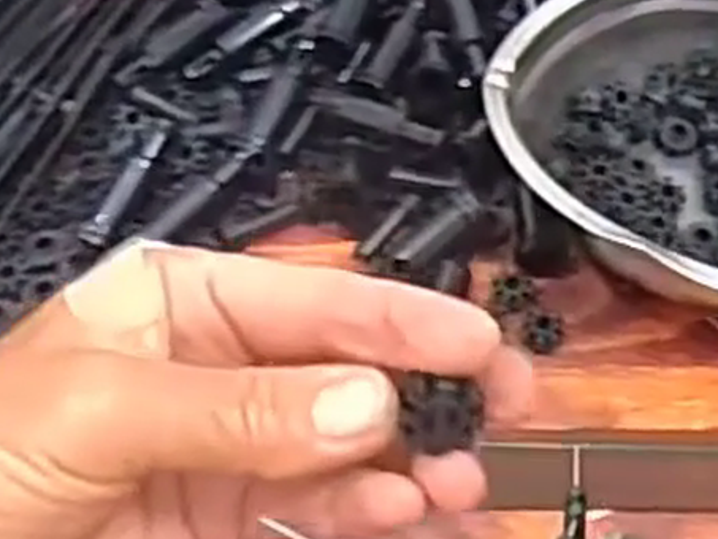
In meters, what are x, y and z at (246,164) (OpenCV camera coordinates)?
(-0.051, -0.050, 0.572)

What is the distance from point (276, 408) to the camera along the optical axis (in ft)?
0.86

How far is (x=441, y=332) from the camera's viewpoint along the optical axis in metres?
0.26

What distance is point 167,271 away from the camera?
0.29 meters

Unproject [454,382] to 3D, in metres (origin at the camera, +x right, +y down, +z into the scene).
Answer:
(0.021, 0.024, 0.263)

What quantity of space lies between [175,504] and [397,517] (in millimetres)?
60

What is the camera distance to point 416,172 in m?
0.56

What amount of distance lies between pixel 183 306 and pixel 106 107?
13.66 inches

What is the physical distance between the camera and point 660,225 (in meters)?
0.55

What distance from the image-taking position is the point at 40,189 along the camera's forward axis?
586 mm

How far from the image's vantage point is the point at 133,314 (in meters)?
0.28

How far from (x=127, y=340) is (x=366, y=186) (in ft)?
0.99

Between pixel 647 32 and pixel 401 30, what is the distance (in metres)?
0.13

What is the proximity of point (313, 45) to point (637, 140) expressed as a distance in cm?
16.8

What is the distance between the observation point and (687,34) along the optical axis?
0.60m

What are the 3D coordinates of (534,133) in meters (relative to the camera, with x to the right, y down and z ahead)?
(0.081, -0.062, 0.550)

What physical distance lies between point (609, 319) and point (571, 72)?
0.13 metres

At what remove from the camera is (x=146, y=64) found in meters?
0.61
